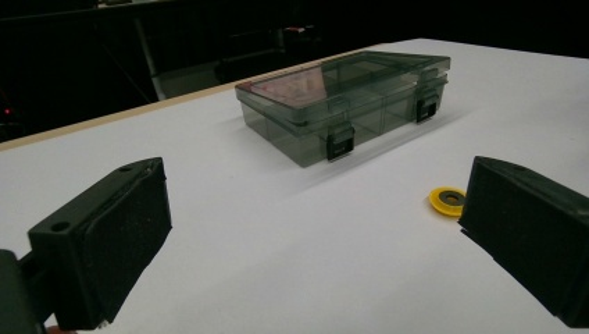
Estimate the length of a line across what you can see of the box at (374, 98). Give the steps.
Actual size ≈ 21.4 cm
Opposite edges: (254, 130), (446, 79)
Size in the image = sqrt((446 - 254)^2 + (130 - 79)^2) = 199 px
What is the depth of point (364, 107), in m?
0.28
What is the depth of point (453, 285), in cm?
16.3
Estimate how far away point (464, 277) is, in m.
0.17
